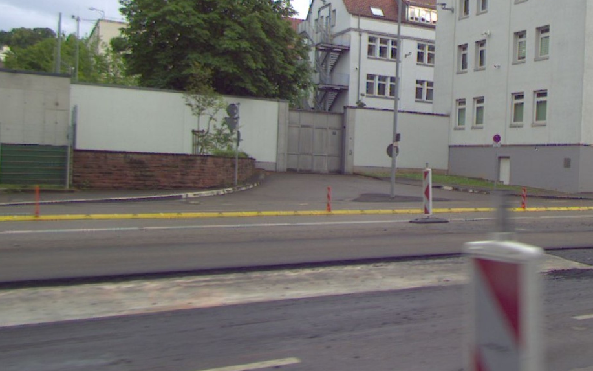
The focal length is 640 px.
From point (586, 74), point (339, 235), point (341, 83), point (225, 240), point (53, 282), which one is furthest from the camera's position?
point (341, 83)

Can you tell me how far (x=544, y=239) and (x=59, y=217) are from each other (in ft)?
33.9

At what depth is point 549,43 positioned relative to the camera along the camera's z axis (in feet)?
117

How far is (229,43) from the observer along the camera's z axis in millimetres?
37890

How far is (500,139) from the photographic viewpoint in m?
39.8

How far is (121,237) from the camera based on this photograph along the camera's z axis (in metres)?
10.7

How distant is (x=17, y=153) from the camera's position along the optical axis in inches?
952

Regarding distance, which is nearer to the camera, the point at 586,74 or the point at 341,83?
the point at 586,74

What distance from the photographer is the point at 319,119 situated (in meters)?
42.5

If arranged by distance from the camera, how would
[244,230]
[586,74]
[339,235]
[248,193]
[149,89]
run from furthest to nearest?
[149,89], [586,74], [248,193], [244,230], [339,235]

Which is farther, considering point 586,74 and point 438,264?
point 586,74

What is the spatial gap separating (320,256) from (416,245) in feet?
6.40

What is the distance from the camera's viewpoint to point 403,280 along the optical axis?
807 cm

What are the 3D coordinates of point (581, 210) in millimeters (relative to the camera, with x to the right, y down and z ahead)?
(8205, 709, 17440)

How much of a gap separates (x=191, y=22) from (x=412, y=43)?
106ft

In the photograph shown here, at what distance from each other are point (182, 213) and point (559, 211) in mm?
10082

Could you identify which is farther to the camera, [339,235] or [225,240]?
[339,235]

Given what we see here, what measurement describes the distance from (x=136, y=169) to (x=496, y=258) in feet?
64.1

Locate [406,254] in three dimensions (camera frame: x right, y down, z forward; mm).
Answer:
(1719, 1031, 9828)

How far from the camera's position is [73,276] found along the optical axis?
8.10m

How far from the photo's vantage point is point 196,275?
8.26 m

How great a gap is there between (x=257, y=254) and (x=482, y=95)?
35.4 meters

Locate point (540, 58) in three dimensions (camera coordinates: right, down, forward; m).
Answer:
(14.65, -7.36, 36.53)
